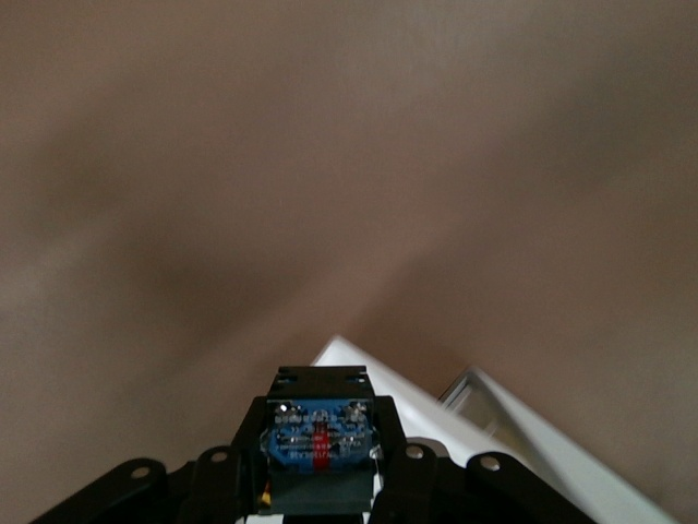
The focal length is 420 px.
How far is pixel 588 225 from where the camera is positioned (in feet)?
1.462

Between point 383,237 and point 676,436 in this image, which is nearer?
point 383,237

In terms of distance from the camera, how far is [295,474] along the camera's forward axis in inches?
5.13

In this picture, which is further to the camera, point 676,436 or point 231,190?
point 676,436

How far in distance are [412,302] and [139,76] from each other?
0.340m

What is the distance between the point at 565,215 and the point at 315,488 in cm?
40.8

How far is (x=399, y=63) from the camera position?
0.393 meters

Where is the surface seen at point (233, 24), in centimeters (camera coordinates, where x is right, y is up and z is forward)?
(-10.5, 21.4, 37.4)

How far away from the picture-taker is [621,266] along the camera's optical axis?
1.509 ft

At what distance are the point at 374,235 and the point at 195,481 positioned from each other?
0.342 m

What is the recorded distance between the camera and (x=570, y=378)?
0.489 m

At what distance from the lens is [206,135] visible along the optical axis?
394 millimetres

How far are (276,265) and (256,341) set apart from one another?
0.277ft

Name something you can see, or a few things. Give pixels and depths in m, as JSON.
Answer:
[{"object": "red button", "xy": [316, 443], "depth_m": 0.130}]

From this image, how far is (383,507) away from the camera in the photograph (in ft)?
0.286

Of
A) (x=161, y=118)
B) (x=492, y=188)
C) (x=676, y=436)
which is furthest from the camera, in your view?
(x=676, y=436)

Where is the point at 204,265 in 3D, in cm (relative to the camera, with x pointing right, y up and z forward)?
(-14.7, -0.2, 42.2)

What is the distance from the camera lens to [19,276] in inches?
16.13
